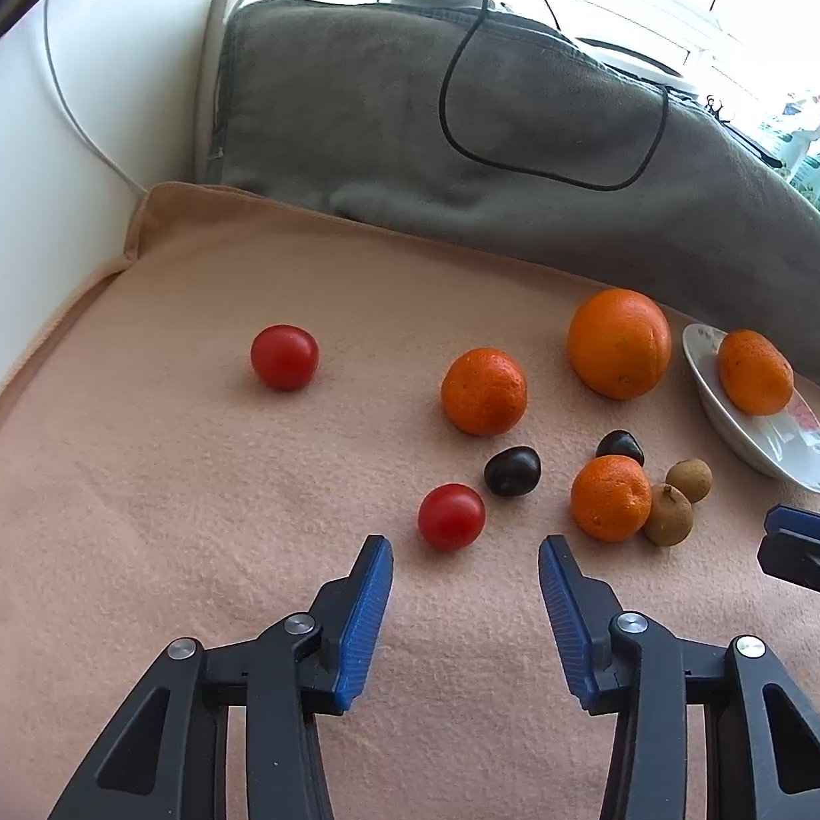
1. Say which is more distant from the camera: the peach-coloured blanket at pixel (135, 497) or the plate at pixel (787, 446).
The plate, I'd say.
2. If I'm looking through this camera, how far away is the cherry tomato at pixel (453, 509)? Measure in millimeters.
Roughly 143 millimeters from the viewpoint.
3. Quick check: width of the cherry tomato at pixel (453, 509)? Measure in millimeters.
I'd say 24 millimeters.
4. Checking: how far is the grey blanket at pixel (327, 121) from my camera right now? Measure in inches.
I'd estimate 8.8 inches.
